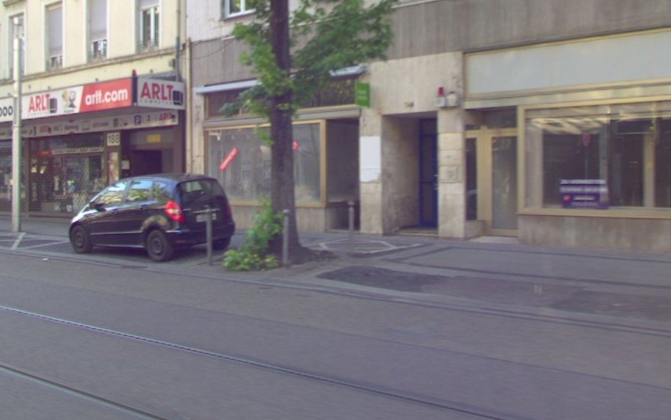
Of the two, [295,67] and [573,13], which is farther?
[573,13]

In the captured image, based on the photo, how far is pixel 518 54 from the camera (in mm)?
14523

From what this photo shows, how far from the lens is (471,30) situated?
15.0 meters

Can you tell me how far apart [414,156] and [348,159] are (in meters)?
1.76

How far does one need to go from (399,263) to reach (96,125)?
1355cm

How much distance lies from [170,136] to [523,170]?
35.4 ft

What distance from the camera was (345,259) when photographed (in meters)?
13.0

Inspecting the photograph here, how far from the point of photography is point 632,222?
43.9ft

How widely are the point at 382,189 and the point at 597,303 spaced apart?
293 inches

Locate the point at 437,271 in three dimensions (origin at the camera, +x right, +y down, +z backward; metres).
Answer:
(1.62, 0.95, -12.30)

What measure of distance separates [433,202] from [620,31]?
18.9 ft

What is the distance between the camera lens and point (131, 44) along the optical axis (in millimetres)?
21780

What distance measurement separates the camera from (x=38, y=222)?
980 inches

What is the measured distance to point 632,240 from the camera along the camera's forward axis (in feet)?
43.9

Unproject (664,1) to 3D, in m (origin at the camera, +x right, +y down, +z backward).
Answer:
(5.52, -3.42, -12.83)

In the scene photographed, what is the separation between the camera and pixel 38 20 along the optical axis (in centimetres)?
2496

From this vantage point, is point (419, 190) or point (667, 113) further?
point (419, 190)

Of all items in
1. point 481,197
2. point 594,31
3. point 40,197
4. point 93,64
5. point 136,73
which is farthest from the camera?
point 40,197

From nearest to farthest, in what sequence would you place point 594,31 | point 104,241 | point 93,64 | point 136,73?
1. point 594,31
2. point 104,241
3. point 136,73
4. point 93,64

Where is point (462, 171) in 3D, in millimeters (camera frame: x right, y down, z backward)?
(2557, -789, -15313)

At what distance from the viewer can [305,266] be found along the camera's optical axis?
1225 cm

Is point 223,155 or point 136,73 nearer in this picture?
point 223,155

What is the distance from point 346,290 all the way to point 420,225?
7337 millimetres
